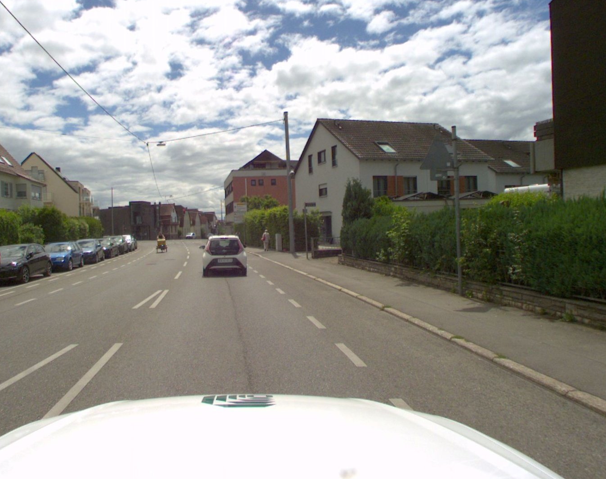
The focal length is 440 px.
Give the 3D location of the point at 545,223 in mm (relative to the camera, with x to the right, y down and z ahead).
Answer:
(3740, -267, 7676)

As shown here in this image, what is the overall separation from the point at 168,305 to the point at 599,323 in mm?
7157

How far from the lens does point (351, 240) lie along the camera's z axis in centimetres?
1739

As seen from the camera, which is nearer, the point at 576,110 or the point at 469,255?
the point at 469,255

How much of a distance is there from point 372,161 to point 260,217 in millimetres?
10088

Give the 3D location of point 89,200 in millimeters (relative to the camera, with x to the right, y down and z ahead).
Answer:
(-32468, -5767, 61465)

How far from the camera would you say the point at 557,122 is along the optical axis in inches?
479

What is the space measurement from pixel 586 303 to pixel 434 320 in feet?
6.50

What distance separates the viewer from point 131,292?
11.0m

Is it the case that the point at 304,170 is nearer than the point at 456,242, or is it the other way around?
the point at 456,242

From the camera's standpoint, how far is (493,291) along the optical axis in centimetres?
892

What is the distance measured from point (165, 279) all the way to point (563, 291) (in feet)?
37.1

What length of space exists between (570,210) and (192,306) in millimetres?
6773

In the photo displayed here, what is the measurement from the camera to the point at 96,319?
24.6 ft

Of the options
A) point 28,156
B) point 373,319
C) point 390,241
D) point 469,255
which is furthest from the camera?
point 28,156

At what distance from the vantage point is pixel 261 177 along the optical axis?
6422 centimetres

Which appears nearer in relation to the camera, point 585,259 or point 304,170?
point 585,259

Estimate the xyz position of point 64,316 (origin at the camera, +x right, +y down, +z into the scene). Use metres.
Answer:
(-4.58, 1.46, 7.75)

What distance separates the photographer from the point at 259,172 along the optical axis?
64.1 meters

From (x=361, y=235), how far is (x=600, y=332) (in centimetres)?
1017

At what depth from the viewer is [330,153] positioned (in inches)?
1461

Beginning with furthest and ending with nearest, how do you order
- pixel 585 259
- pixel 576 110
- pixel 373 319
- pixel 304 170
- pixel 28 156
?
pixel 28 156
pixel 304 170
pixel 576 110
pixel 373 319
pixel 585 259

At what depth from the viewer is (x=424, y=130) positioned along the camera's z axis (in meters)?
40.9
